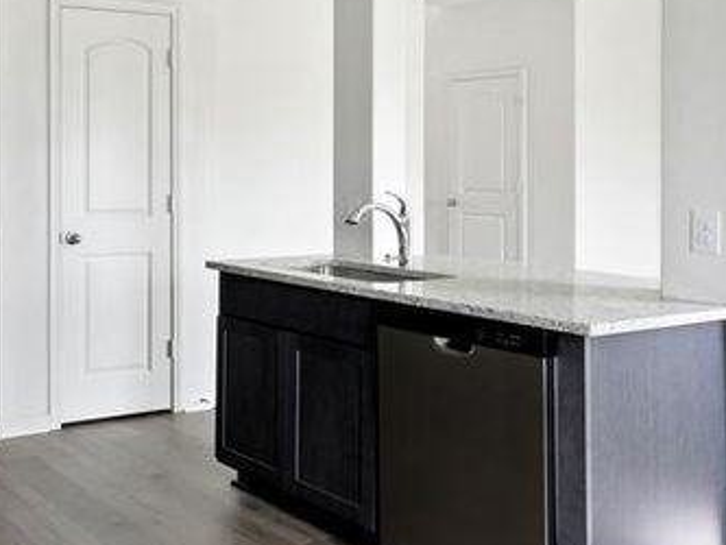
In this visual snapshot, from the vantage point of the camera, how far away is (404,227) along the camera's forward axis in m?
4.06

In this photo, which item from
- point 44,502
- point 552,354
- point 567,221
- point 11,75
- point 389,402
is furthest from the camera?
point 567,221

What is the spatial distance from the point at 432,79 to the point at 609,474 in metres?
6.92

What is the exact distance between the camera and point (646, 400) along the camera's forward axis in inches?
113

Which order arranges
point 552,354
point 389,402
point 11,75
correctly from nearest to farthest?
point 552,354 → point 389,402 → point 11,75

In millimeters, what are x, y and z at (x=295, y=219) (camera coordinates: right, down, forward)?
(-413, -329, 6650)

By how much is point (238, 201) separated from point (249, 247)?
11.1 inches

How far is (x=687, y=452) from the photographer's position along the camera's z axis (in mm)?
2980

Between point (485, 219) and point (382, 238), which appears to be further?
point (485, 219)

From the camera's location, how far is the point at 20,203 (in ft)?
16.1

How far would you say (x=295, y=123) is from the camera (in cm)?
661

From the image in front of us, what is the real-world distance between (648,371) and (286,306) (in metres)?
1.36

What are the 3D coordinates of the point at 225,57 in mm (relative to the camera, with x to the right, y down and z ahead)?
(-799, -1249, 6289)

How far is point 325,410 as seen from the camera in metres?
3.65

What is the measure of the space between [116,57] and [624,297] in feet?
9.69

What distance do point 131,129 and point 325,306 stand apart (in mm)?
2042

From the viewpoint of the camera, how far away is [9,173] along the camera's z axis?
4.87 metres

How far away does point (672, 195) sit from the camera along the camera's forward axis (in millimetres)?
3178

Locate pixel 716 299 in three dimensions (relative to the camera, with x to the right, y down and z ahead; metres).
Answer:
(0.94, 0.07, 3.06)

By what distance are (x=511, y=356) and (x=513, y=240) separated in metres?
5.97

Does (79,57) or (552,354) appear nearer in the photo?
(552,354)

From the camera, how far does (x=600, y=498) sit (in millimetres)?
2794

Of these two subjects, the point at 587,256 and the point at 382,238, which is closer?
the point at 382,238
